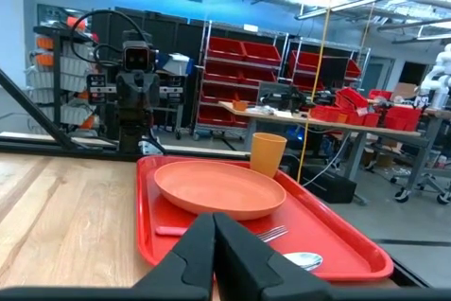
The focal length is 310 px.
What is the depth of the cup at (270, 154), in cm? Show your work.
Physical size ≈ 7.0 cm
Opposite edges: (251, 148), (281, 158)
Apparent size = √((281 - 251)² + (158 - 148)²) = 32 px
Depth = focal length × physical size / apparent size = 310 × 7.0 / 32 = 67.8 cm
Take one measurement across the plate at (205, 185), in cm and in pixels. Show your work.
Physical size ≈ 23.5 cm
Opposite edges: (154, 180), (283, 199)
Apparent size = √((283 - 154)² + (199 - 180)²) = 130 px
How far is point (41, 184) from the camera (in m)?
0.56
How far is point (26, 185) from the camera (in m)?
0.55
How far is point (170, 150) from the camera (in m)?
0.82
